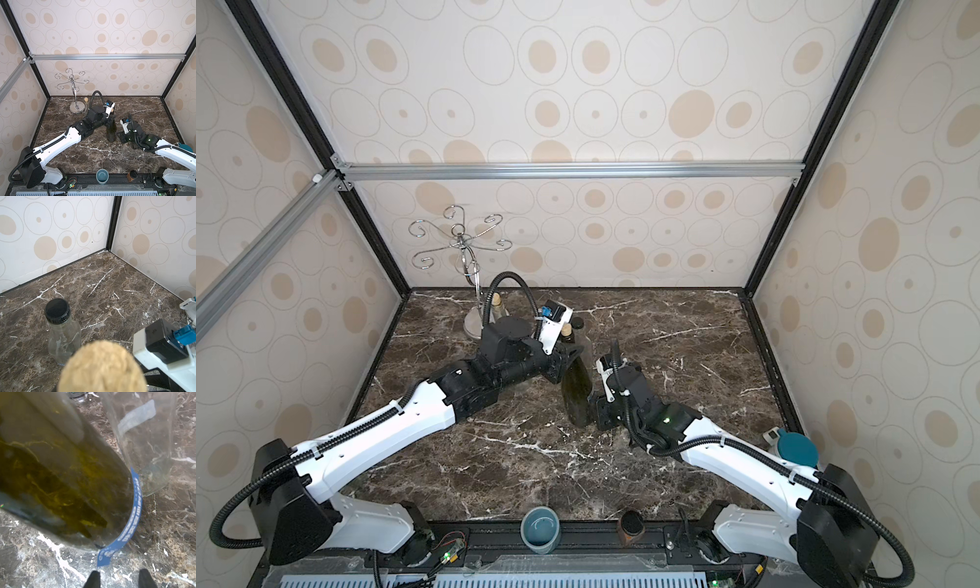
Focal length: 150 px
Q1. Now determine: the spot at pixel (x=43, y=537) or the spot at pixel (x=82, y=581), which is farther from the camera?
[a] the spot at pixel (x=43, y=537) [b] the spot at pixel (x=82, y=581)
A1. a

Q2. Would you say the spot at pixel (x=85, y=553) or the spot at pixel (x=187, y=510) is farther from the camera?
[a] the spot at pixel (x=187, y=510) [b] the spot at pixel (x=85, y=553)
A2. b

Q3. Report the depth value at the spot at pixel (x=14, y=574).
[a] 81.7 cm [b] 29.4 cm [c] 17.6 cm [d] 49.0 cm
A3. b

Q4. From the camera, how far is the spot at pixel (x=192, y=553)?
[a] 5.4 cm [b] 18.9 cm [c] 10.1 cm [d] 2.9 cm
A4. b

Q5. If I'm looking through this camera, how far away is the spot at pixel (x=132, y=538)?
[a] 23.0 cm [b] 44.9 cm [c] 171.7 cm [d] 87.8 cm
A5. a

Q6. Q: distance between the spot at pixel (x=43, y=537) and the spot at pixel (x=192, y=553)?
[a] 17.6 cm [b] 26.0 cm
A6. b

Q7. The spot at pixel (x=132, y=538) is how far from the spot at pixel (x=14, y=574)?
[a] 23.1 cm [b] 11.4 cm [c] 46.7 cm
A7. a

